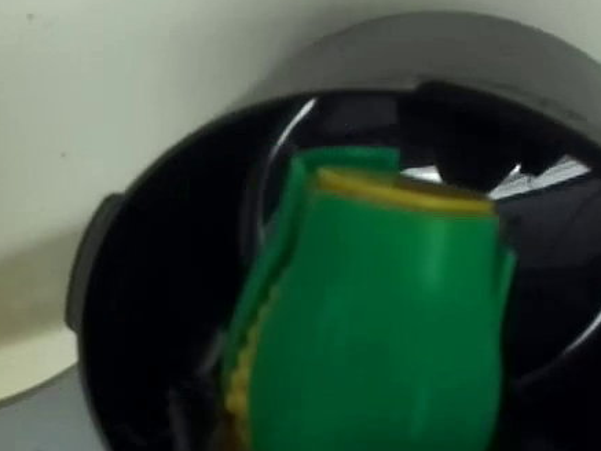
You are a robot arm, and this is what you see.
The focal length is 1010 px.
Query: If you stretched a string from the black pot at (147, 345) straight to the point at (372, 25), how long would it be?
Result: 8.8cm
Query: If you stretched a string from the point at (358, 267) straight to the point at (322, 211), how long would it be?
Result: 1.0cm
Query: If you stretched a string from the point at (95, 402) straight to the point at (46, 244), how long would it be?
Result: 9.4cm
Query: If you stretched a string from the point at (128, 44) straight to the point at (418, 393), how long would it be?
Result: 15.2cm
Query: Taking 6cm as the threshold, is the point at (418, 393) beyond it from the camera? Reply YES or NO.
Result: YES
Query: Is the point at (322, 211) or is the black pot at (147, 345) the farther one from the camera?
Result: the black pot at (147, 345)
